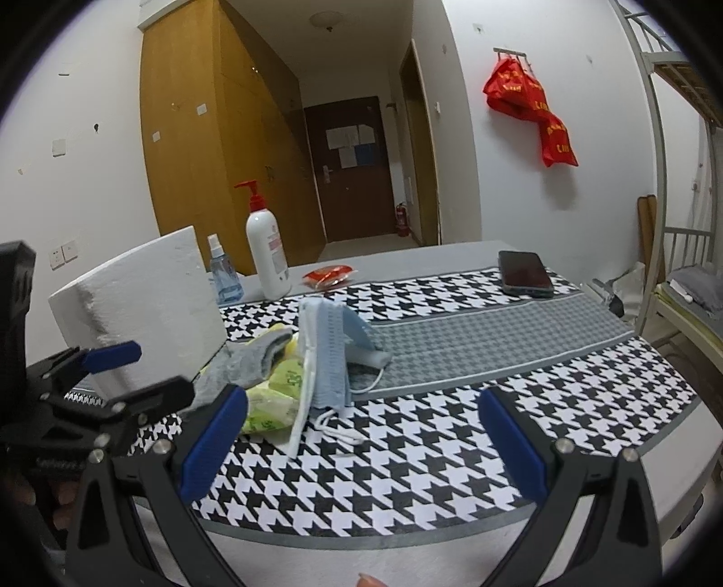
Q: How much distance lies between point (x=225, y=194) and point (x=411, y=176), point to point? (in feet) No need to be exact.
A: 7 ft
Q: Let me check the distance from point (x=483, y=152) to point (x=343, y=233). (in feet) No need to be exact.
A: 10 ft
Q: Point (x=225, y=194) vs point (x=343, y=233): is the first one nearer the camera? True or false?
A: true
Q: Could you estimate how far point (x=483, y=152) is from the camera? (in feet) No need to be exact.
A: 4 ft
Q: Quick one: depth of point (x=411, y=176)? (in feet) No need to be exact.
A: 9 ft
Q: Compute the depth of point (x=393, y=232) in camera coordinates. (in feet) No need to be exact.
A: 13 ft
